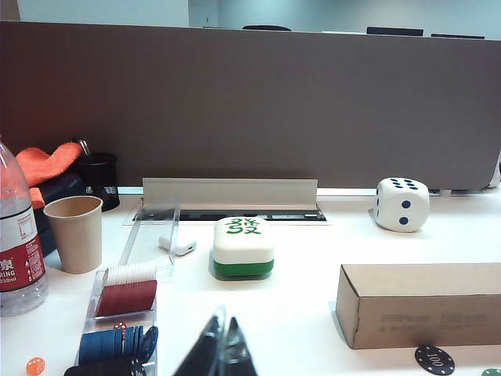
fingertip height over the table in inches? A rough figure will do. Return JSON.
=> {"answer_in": 9}
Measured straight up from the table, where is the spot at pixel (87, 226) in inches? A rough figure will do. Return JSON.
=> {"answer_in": 3}
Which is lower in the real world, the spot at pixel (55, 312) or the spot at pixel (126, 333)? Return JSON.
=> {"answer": "spot at pixel (55, 312)"}
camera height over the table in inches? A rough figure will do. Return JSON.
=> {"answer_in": 12}
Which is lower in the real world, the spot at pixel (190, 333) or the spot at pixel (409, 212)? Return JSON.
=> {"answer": "spot at pixel (190, 333)"}
